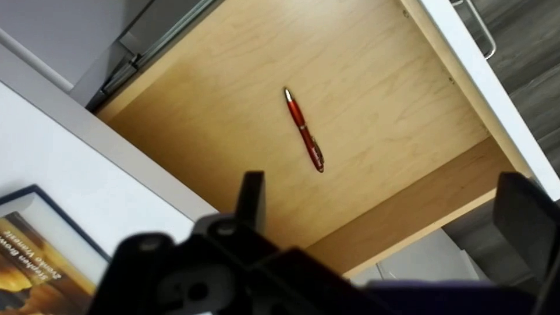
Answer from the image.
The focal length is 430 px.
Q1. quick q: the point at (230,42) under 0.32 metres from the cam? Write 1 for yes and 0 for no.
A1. 0

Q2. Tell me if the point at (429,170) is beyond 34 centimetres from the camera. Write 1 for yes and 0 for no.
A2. 1

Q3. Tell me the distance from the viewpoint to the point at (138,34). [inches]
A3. approx. 21.4 inches

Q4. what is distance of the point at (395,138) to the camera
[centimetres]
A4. approx. 55.7 centimetres

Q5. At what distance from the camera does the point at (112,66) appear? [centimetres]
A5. approx. 47.5 centimetres

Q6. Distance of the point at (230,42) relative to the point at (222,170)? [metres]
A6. approx. 0.179 metres

